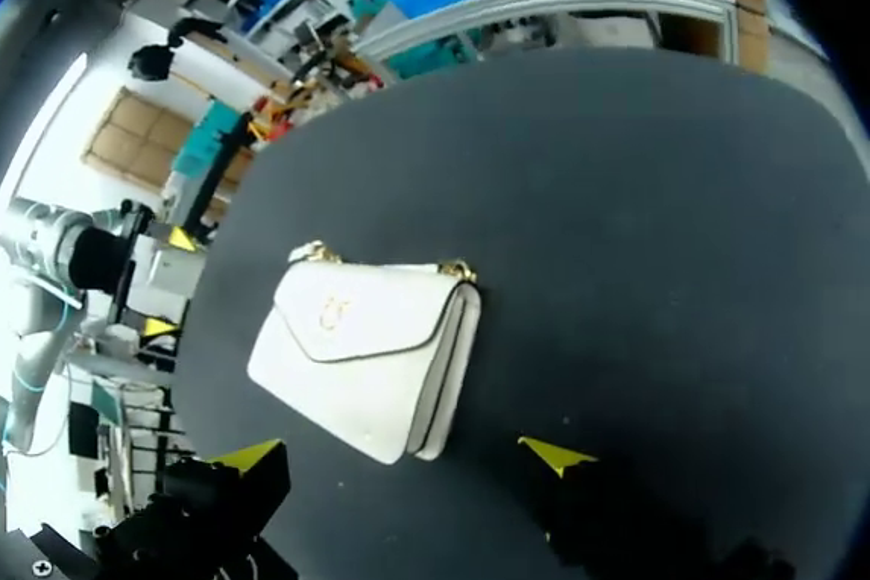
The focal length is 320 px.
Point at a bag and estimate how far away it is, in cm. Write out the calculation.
Location: (371, 362)
Opposite edges: (335, 436), (392, 265)
Span in pixels = sqrt((392 - 335)**2 + (436 - 265)**2) = 180 px
Physical span ~ 13.3 cm
Depth = focal length * physical span / span in pixels = 320 * 13.3 / 180 = 23.6 cm
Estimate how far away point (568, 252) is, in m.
0.210
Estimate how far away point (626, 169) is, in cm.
19.2
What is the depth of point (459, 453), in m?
0.219
